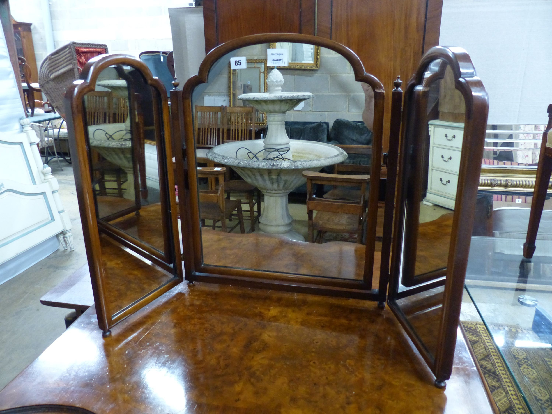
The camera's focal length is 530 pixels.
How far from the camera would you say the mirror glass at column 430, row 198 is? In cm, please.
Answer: 88.1
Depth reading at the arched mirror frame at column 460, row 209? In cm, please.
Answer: 75.0
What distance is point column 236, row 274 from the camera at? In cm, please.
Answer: 107.8
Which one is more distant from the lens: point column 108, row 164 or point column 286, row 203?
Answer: point column 286, row 203
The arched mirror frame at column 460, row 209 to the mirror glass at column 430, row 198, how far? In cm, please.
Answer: 13.2
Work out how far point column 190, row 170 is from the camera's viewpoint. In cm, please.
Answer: 104.4
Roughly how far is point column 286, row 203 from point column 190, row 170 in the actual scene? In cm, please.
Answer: 25.2
